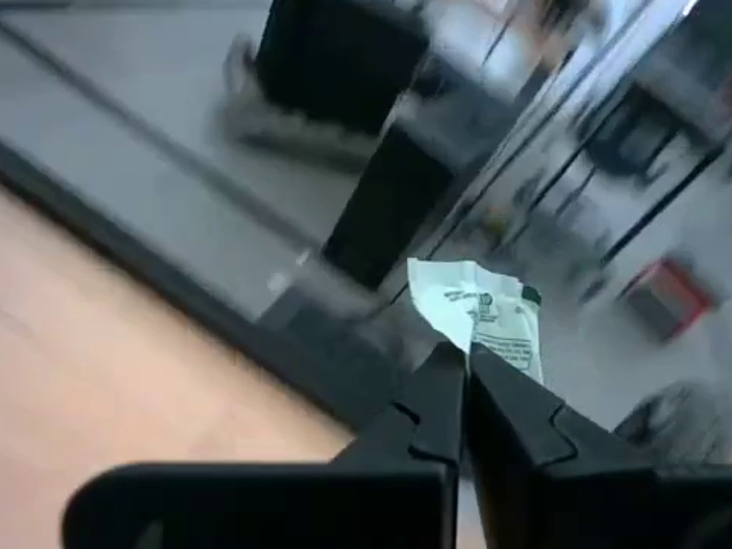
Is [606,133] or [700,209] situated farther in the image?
[700,209]

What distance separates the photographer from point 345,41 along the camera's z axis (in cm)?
183.9

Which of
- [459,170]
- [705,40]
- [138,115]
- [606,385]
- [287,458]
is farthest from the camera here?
[705,40]

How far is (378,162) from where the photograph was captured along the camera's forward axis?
1.500 m

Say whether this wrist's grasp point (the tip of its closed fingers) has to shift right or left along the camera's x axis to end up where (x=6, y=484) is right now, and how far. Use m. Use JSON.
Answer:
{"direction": "left", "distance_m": 0.177}

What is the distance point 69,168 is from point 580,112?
96.57 inches

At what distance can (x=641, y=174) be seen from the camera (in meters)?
2.686

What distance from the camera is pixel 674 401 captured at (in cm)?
131.2

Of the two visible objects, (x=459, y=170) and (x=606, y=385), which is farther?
(x=606, y=385)

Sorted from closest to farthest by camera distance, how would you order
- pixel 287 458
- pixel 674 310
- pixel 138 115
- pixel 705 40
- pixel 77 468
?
pixel 77 468
pixel 287 458
pixel 138 115
pixel 705 40
pixel 674 310

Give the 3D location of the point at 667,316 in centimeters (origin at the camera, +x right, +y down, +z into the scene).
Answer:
(174.2, 24.3, 271.9)

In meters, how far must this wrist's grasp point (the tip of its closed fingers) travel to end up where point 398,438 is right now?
0.047

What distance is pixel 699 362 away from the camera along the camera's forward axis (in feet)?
9.064

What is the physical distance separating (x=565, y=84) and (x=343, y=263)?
5.850ft

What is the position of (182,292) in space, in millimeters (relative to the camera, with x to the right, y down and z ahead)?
(-118, 11, 329)

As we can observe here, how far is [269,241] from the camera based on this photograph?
1721 mm

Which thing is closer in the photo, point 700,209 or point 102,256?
point 102,256

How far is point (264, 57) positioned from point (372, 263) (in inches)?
35.86

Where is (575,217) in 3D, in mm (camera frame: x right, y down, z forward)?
(1258, -343, 2873)

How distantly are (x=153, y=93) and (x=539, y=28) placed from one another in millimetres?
1901

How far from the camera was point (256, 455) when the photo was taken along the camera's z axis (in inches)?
11.41

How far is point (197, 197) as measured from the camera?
5.585 feet

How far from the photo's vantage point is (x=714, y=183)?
2954 mm

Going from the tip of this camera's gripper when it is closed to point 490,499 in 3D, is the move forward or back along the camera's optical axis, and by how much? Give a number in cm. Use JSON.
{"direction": "back", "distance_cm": 3.0}

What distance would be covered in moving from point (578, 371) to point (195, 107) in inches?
76.49

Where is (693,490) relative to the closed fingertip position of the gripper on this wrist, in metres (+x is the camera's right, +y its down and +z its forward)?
(0.003, -0.004, -0.076)

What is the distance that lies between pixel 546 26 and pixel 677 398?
2.028 meters
